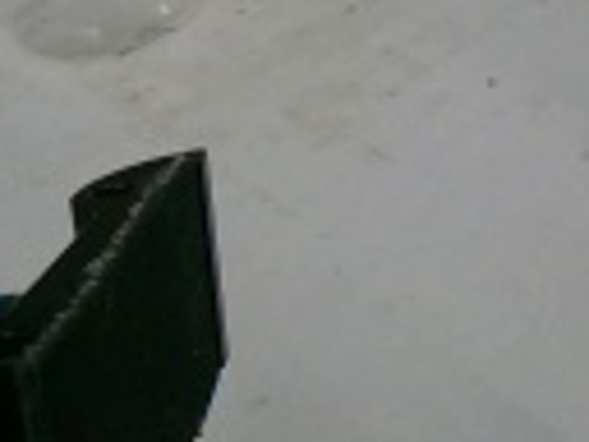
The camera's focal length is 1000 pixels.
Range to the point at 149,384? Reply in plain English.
89 mm, roughly.
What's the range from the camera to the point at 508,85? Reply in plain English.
211 mm, roughly.
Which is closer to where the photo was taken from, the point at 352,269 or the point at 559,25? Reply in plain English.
The point at 352,269 is nearer the lens.
